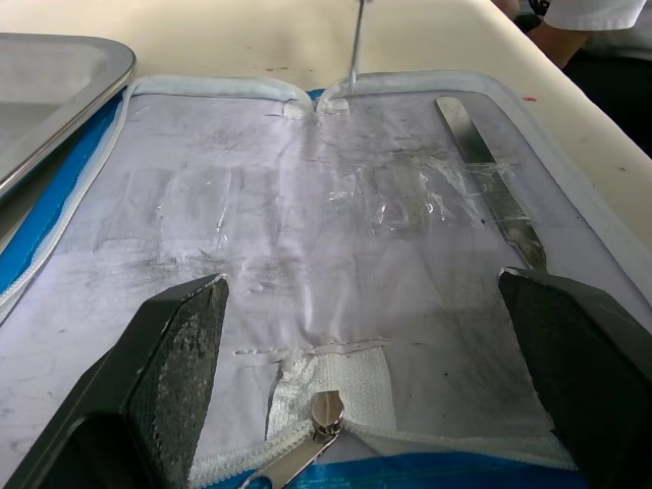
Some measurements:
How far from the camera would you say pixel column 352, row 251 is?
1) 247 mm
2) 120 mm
2
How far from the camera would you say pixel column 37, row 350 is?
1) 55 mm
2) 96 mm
2
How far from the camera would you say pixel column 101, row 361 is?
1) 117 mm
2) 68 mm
2
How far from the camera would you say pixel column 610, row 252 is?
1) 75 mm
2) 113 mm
2
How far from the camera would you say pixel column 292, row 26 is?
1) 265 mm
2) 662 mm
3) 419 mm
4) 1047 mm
1
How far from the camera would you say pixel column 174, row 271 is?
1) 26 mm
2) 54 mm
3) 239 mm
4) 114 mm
4
